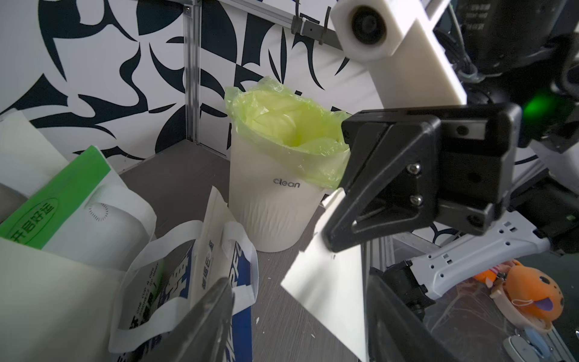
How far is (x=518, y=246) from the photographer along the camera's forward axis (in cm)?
29.9

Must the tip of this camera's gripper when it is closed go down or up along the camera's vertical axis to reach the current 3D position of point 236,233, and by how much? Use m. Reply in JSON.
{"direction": "down", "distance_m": 0.024}

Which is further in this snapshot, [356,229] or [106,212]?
[106,212]

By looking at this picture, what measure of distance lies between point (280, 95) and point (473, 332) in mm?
731

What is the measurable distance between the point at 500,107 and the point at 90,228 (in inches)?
13.88

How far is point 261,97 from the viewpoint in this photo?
0.476 metres

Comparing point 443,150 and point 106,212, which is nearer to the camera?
point 443,150

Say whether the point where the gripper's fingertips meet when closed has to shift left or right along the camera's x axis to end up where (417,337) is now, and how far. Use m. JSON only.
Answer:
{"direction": "right", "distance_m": 0.037}

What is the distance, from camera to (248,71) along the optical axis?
0.638m

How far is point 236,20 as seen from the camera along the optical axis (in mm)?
580

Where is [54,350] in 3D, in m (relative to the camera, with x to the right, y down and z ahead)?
(-0.197, 0.135, 0.166)

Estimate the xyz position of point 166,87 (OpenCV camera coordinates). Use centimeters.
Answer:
(-39.6, -25.1, 62.0)

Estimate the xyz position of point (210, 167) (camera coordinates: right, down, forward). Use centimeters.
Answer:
(-29.2, -2.1, 69.5)

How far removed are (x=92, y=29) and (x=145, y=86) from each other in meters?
0.160

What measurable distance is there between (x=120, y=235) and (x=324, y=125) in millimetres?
419

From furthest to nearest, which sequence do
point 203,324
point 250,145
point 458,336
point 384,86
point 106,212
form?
point 458,336
point 250,145
point 106,212
point 384,86
point 203,324

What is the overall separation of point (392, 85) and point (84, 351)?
33.4 centimetres

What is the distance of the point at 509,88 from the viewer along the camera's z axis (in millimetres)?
167

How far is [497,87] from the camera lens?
169 millimetres

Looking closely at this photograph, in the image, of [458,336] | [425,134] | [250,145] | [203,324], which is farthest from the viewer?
[458,336]

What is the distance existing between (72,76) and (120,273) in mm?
414

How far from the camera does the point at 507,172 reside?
10.9 centimetres

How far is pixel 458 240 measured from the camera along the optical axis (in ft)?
1.199

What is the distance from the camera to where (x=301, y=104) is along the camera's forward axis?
20.55 inches

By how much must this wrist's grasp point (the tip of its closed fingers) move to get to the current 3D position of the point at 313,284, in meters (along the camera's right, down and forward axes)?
(0.010, 0.007, 0.017)

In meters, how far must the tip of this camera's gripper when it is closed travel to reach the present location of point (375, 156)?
0.077
